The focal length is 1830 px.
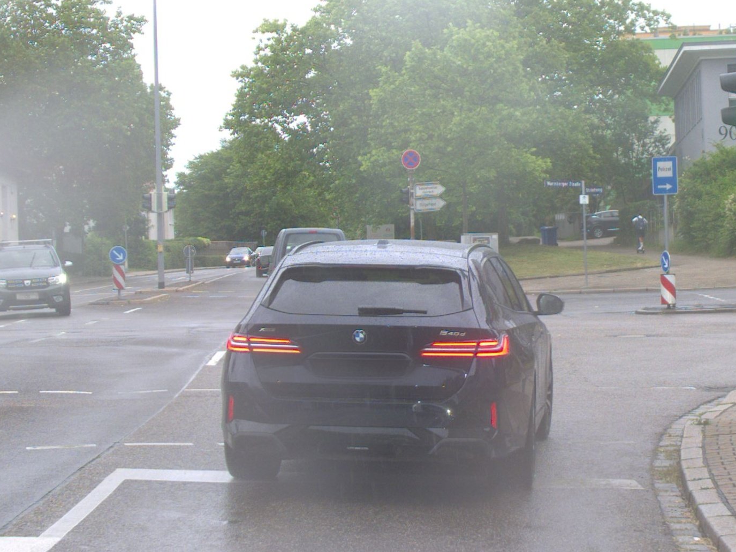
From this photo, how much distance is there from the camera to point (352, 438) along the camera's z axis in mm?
10092

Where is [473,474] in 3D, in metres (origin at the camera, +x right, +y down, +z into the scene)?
(0.59, 1.10, 10.28)

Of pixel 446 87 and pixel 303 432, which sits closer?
pixel 303 432

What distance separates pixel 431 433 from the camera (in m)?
10.0

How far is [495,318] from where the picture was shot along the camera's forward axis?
397 inches

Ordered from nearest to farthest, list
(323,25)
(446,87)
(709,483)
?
(709,483)
(446,87)
(323,25)

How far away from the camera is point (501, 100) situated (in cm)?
6316

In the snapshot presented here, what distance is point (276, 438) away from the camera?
10162mm

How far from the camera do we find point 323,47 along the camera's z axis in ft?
247

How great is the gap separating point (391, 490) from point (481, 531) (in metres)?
0.56

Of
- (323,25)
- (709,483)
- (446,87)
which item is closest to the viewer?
(709,483)

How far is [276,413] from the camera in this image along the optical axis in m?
10.2

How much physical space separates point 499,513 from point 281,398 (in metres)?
1.35

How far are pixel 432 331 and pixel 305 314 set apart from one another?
70cm

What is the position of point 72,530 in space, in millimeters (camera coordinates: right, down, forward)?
(-1559, 1335, 9717)

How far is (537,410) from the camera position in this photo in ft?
32.9

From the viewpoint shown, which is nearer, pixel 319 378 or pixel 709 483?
pixel 319 378

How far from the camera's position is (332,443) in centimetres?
1005

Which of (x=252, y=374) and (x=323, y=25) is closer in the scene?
(x=252, y=374)

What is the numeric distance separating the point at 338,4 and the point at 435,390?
69.3 m

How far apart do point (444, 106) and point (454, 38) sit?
43.9ft

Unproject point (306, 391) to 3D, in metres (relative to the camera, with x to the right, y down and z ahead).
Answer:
(-0.33, 0.63, 10.06)

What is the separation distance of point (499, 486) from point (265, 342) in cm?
152
